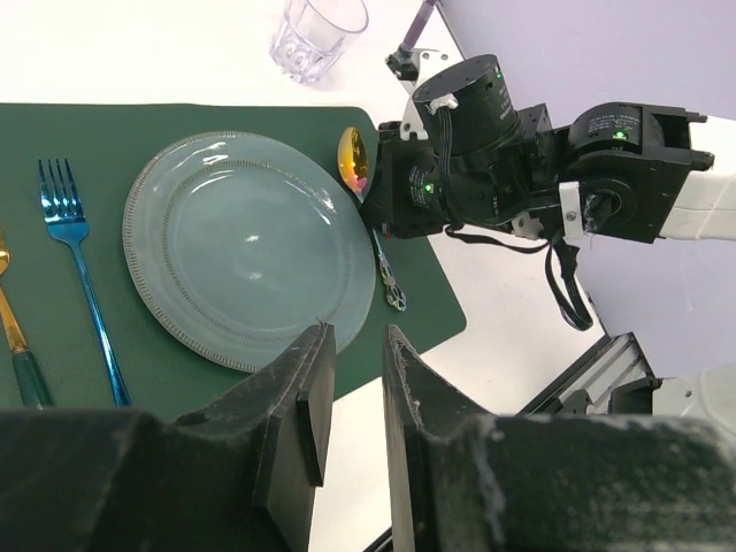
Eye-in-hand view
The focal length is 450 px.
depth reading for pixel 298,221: 42 cm
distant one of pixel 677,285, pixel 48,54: pixel 677,285
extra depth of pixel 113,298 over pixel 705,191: 7 cm
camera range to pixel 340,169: 48 cm
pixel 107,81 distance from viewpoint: 37 cm
